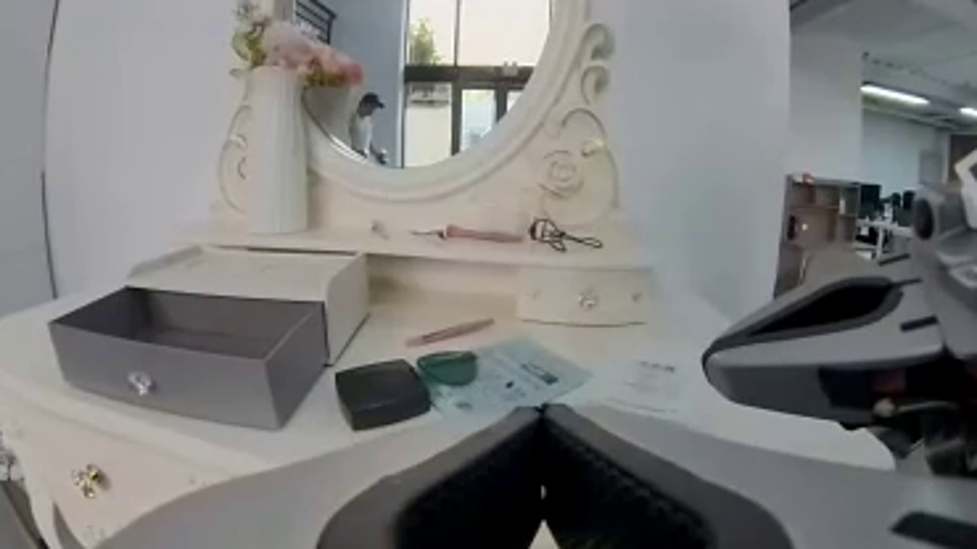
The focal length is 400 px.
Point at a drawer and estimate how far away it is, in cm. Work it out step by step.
Pixel: (563, 296)
Endpoints: (518, 294), (650, 294)
Span in pixels = 650 - 518 = 132 px
True span ≈ 16.7 cm
Depth = focal length * true span / span in pixels = 400 * 16.7 / 132 = 50.6 cm
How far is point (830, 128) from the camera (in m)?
3.357
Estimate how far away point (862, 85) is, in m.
3.557
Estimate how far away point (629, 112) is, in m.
0.585
